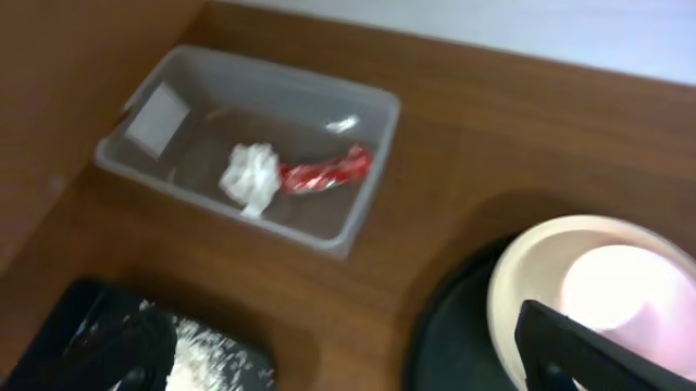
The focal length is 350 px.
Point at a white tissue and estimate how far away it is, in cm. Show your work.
Pixel: (250, 183)
Endpoints: (241, 202), (266, 144)
Size in pixels = sqrt((266 - 241)^2 + (202 - 144)^2) = 63 px
Physical size ≈ 8.2 cm
Depth = focal length * physical size / size in pixels = 350 * 8.2 / 63 = 45.6 cm
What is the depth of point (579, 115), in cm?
46.6
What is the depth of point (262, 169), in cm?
42.7
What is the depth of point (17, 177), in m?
0.445
